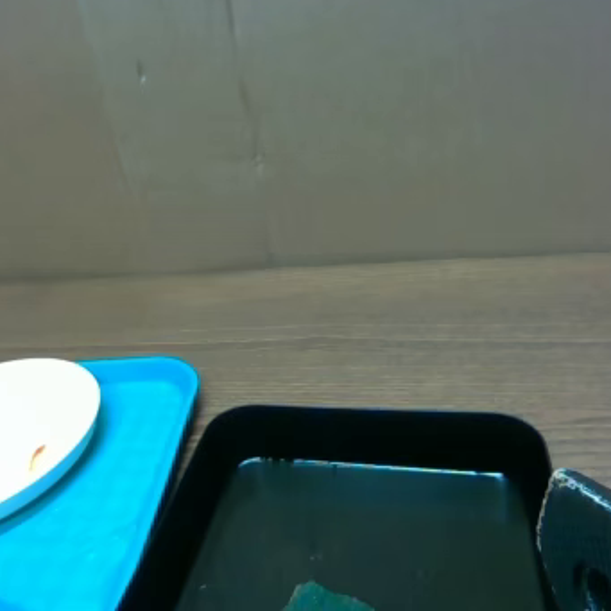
[request] Which is closer to the gripper's jaws: the glossy black tray @ (373, 439), or the turquoise tray @ (131, 450)?
[reply] the glossy black tray
